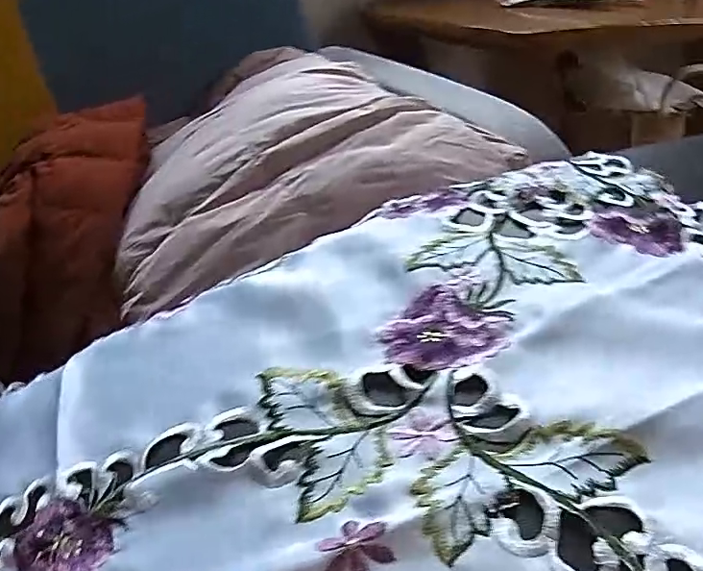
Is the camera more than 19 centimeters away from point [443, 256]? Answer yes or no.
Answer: yes
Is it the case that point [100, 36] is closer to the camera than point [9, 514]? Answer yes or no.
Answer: no
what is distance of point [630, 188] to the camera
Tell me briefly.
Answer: Maybe 37.6 centimeters.
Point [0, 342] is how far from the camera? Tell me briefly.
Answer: 49.9 centimeters or so.
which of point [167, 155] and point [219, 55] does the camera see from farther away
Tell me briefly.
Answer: Point [219, 55] is further.
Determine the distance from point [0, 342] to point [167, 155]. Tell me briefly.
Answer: Somewhere around 26.5 centimeters.
